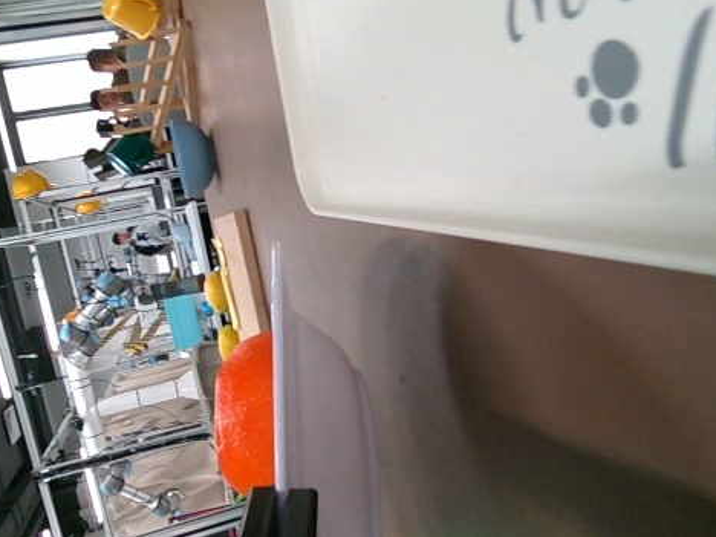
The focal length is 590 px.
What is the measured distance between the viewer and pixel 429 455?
0.30 m

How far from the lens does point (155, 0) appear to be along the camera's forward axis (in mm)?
962

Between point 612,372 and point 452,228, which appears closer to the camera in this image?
point 612,372

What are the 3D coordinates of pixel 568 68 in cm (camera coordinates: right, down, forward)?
(5.2, -4.9, 15.2)

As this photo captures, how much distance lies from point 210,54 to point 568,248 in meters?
0.72

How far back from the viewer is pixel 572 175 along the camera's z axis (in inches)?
6.21

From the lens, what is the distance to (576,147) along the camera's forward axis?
6.09 inches

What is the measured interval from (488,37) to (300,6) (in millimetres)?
195

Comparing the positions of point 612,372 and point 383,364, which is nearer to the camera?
point 612,372

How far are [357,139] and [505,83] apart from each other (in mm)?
132

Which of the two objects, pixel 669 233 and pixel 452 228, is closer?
pixel 669 233

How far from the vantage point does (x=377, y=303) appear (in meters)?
0.33

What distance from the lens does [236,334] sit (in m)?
1.11

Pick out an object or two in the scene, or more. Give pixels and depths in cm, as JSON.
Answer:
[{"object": "orange", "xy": [247, 412], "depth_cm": 22.2}]

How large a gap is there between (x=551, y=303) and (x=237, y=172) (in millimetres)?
631

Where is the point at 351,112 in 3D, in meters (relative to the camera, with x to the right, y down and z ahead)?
(-0.004, -0.078, 0.302)

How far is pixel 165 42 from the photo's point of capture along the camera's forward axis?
1.04m

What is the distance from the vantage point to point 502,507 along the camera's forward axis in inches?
9.14
